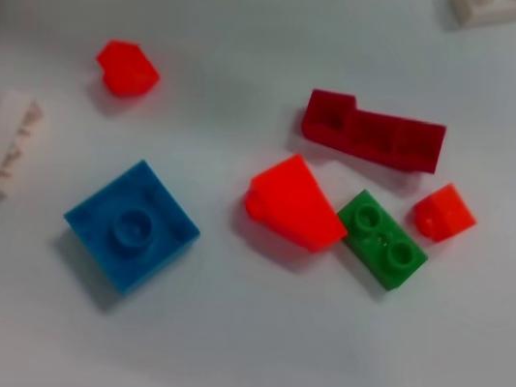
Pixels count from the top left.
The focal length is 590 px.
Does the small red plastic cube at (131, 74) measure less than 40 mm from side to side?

yes

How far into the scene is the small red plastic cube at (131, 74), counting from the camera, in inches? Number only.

8.1

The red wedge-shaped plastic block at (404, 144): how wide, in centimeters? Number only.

1.7

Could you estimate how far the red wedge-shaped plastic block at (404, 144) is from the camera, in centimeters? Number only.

21.2

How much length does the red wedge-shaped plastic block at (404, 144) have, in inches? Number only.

1.9

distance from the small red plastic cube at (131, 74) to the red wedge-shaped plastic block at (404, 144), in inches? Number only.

3.9

